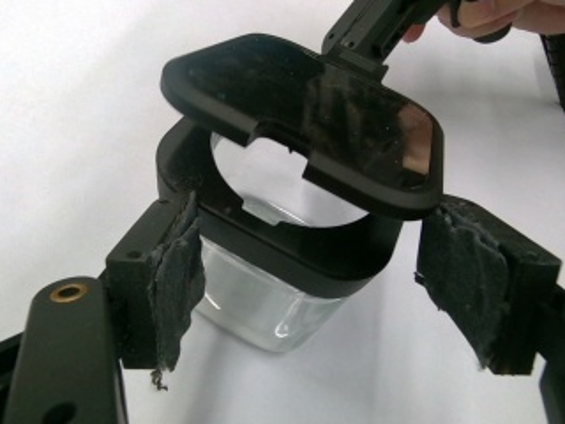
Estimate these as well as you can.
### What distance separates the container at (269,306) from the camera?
0.157 m.

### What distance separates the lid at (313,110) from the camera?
0.119 m.

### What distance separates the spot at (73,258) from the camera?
0.168 m.

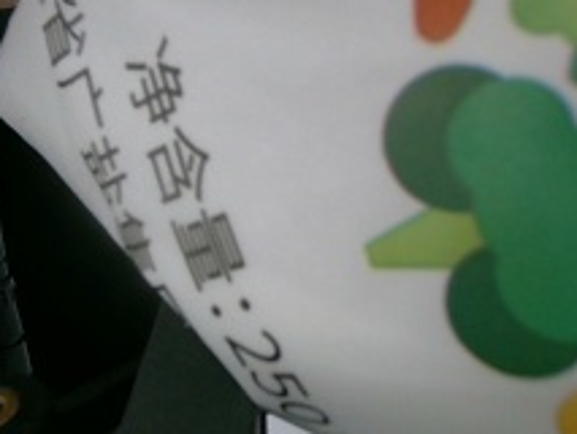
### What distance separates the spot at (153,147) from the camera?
0.074 m.

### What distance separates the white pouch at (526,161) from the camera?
0.053 m.

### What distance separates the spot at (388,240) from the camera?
0.062 m.

